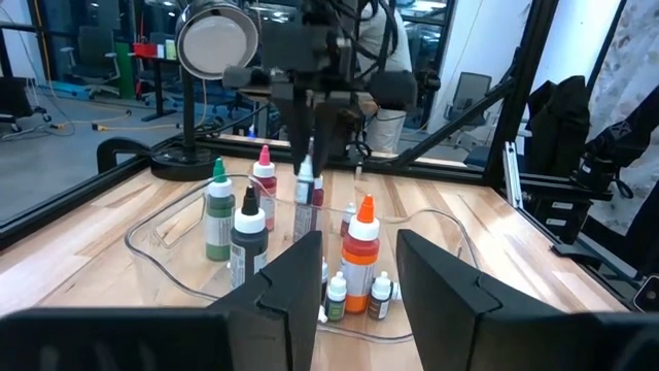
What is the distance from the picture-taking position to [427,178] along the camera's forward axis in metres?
0.79

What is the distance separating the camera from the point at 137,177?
0.59 m

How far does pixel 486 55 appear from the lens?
4238mm

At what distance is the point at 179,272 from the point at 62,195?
0.830ft

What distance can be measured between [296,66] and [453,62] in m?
4.62

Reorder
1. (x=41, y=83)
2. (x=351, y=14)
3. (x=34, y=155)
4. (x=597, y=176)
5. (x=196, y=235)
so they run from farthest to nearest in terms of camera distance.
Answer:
(x=41, y=83) > (x=34, y=155) > (x=597, y=176) > (x=196, y=235) > (x=351, y=14)

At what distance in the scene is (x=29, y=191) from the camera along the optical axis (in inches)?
85.04

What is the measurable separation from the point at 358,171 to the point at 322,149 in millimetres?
439

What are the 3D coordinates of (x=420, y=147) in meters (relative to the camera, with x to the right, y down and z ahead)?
(0.211, -0.098, 0.796)

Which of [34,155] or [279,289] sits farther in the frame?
[34,155]

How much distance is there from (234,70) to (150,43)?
4.26 metres

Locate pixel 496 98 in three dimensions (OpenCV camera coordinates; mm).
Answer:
(362, -200, 729)

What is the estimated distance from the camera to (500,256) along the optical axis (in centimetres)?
48.7

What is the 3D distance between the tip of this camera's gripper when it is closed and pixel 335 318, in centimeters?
23.8

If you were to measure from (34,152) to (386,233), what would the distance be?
11.362 ft

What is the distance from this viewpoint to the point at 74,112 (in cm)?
387.0

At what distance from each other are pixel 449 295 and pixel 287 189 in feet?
1.87

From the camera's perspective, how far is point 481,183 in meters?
0.80

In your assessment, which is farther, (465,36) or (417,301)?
(465,36)

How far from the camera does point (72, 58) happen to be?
398.1 centimetres

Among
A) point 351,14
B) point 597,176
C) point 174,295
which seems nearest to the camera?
point 351,14

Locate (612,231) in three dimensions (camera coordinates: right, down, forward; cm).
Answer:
(223.7, 33.7, 263.4)

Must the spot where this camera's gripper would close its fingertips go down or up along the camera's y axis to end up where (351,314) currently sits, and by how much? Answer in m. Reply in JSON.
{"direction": "down", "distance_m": 0.108}

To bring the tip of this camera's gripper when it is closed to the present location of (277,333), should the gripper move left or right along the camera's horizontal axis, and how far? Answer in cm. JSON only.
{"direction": "left", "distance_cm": 1.9}

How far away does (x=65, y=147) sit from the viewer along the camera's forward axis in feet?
9.64

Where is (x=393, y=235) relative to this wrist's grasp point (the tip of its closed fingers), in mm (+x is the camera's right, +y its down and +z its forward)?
(84, 52, 400)
